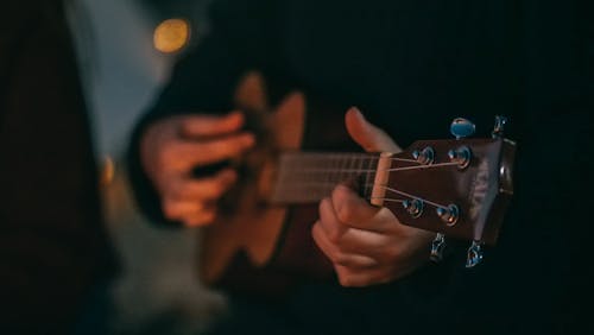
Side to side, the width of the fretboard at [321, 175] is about 3.5 centimetres.
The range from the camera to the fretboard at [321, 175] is 79.9 centimetres.
